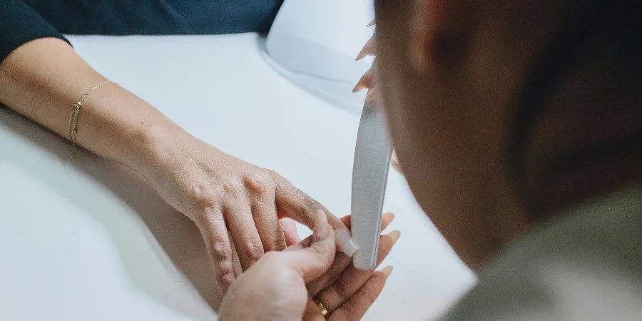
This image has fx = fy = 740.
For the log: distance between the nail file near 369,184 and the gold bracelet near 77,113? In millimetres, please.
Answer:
roughly 265 millimetres
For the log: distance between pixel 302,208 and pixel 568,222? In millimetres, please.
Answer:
roughly 292 millimetres
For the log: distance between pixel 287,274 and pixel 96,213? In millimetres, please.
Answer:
roughly 169 millimetres
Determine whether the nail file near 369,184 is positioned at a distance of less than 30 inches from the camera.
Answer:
yes
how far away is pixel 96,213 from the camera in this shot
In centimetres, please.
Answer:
roughly 58.2 centimetres
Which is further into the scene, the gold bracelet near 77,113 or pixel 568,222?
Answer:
the gold bracelet near 77,113
